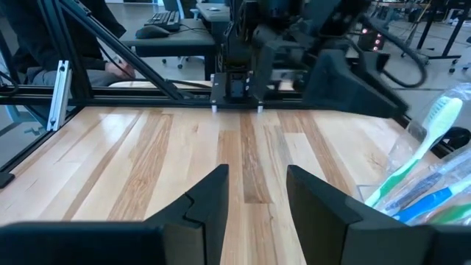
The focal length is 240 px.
end effector line-up move for the toothbrush at (444, 112) - 149 millimeters right; 7 millimeters up.
